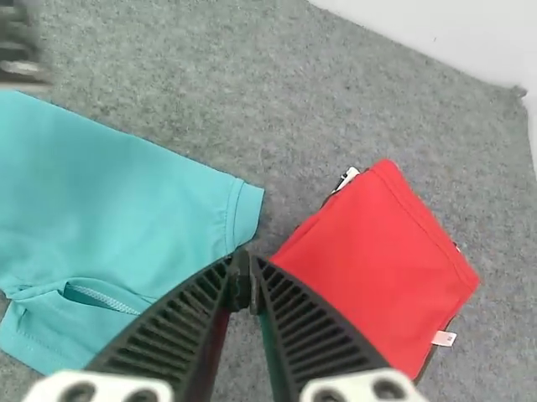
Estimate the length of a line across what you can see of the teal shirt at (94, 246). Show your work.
Actual span ≈ 19.9 cm
Edges: (46, 373), (136, 137)
Span in the image = √((136 − 46)² + (373 − 137)²) = 253 px
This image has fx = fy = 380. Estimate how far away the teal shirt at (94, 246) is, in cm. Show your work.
Depth = focal length × actual span / span in the image = 380 × 19.9 / 253 = 29.9 cm
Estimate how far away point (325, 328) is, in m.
0.093
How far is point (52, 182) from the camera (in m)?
0.307
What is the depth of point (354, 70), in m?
0.486
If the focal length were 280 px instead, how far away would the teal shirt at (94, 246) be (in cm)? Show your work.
Depth = focal length × actual span / span in the image = 280 × 19.9 / 253 = 22.0 cm
